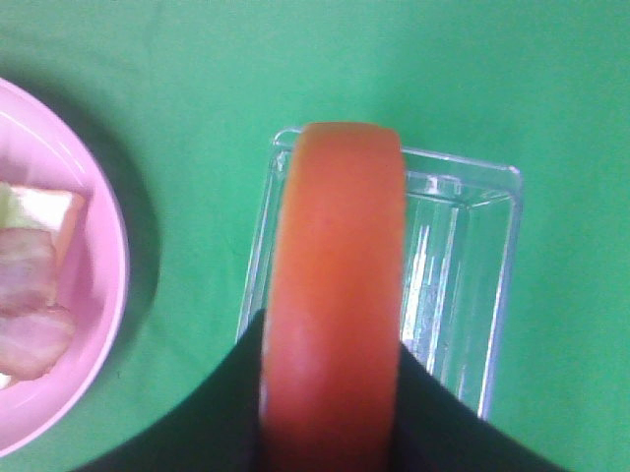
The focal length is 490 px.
<question>What depth would a depth sensor at the camera report for pixel (560, 132)? (in cm)</question>
<answer>31.2 cm</answer>
<question>Pick the nearer of pixel (490, 35) and pixel (302, 320).</question>
<answer>pixel (302, 320)</answer>
<question>I need the actual distance from pixel (259, 102) to pixel (302, 320), not the on-screen one. (in cm)</question>
<answer>24.1 cm</answer>
